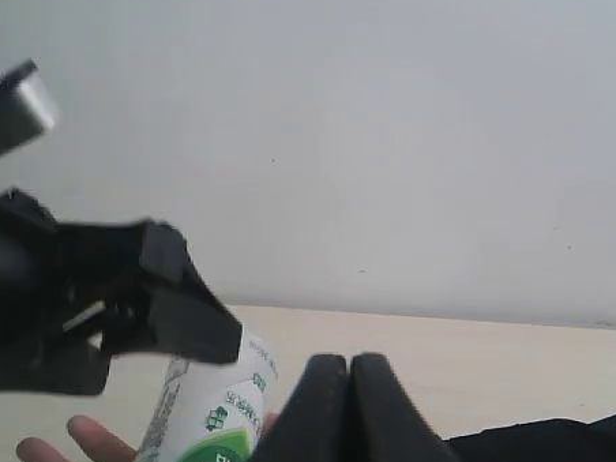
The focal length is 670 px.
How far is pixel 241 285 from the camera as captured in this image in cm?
75.5

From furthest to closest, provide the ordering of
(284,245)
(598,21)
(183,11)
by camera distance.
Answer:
(284,245) > (183,11) > (598,21)

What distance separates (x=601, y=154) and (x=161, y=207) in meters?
0.454

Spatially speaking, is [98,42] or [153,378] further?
[98,42]

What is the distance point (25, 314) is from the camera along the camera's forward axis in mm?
254

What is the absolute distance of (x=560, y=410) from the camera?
1.765ft

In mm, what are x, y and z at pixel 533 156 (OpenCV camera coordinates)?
(217, -72, 636)

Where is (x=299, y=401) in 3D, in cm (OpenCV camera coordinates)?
(-0.1, 2.4, 9.7)

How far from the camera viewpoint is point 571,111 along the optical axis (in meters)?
0.612

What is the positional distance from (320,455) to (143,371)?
1.884ft

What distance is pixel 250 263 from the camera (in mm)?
743

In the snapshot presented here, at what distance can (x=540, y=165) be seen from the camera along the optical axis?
637mm

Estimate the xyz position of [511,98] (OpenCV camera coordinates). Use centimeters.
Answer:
(19.1, -12.4, 61.9)

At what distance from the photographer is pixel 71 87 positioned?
27.96 inches

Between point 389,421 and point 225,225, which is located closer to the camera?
point 389,421

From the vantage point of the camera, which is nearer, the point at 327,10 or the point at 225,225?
the point at 327,10

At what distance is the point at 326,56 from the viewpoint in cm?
63.9

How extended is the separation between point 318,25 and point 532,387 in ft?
1.247

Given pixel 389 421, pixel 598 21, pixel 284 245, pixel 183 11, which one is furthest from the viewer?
pixel 284 245

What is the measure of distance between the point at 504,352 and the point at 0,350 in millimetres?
488

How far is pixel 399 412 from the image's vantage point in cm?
9.4

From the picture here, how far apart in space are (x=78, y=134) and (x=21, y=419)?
0.304 metres

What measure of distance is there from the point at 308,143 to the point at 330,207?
0.234 feet
